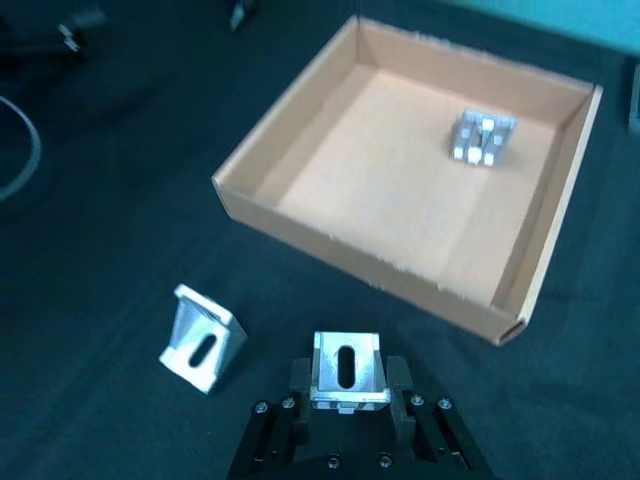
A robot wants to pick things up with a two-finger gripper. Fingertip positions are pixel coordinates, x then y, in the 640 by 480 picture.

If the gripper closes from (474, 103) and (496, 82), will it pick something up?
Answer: Yes

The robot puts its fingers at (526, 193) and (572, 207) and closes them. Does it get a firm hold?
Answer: Yes

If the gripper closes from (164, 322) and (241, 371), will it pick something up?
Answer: Yes

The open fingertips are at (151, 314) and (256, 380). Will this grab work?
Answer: Yes

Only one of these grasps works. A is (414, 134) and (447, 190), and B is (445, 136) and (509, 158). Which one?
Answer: B

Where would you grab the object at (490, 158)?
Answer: [[436, 146], [518, 150]]

